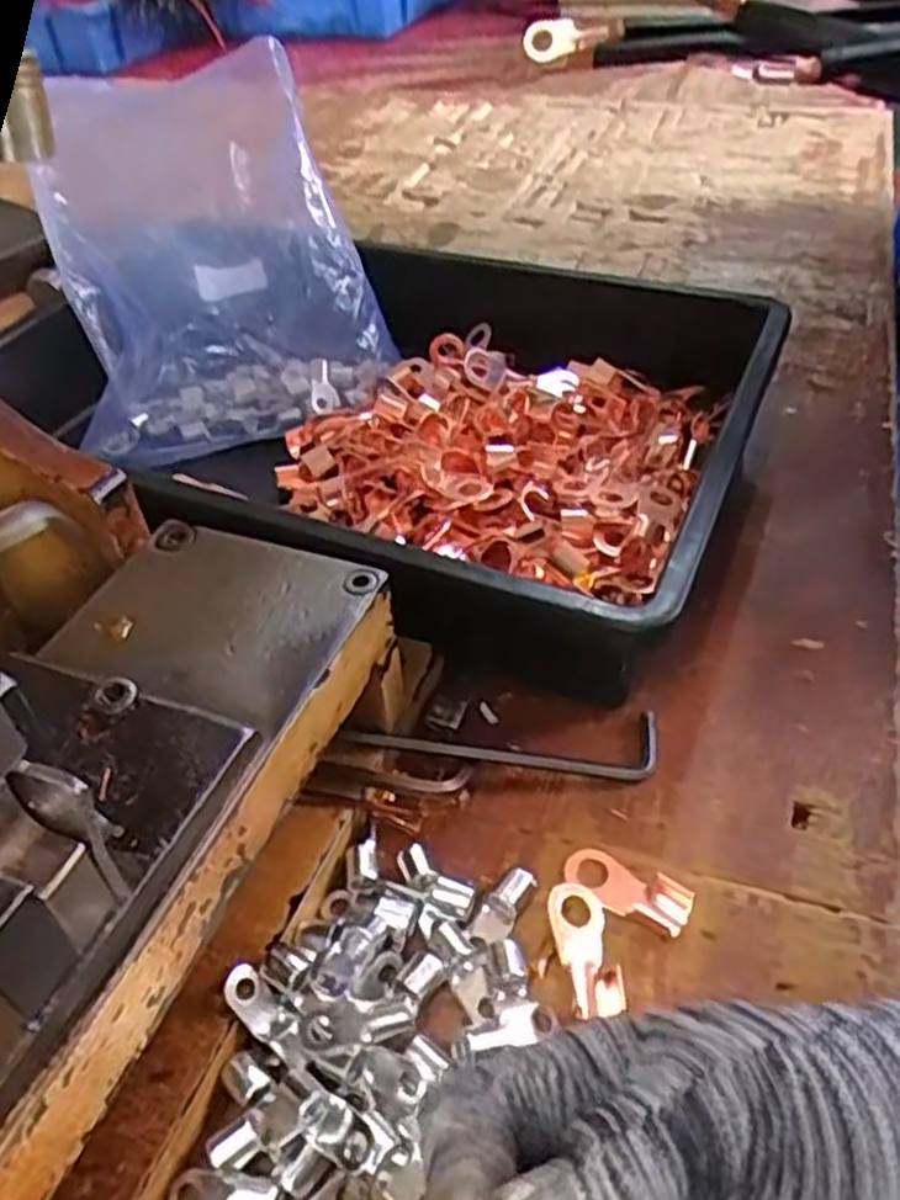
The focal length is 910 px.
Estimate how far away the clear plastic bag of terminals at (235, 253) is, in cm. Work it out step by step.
Endpoints: (87, 77), (165, 467)
True span ≈ 22.5 cm
Span in pixels = √((165 − 87)² + (467 − 77)²) = 398 px
Depth = focal length × true span ÷ span in pixels = 910 × 22.5 ÷ 398 = 51.4 cm
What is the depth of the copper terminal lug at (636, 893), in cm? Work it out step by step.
Endpoints: (563, 865), (691, 914)
True span ≈ 4.4 cm
Span in pixels = √((691 − 563)² + (914 − 865)²) = 137 px
Depth = focal length × true span ÷ span in pixels = 910 × 4.4 ÷ 137 = 29.2 cm
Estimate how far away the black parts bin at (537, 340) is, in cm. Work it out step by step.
Endpoints: (137, 481), (633, 670)
True span ≈ 25.2 cm
Span in pixels = √((633 − 137)² + (670 − 481)²) = 531 px
Depth = focal length × true span ÷ span in pixels = 910 × 25.2 ÷ 531 = 43.2 cm
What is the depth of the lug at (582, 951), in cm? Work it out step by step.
Endpoints: (566, 882), (603, 1017)
True span ≈ 4.3 cm
Span in pixels = √((603 − 566)² + (1017 − 882)²) = 140 px
Depth = focal length × true span ÷ span in pixels = 910 × 4.3 ÷ 140 = 27.9 cm
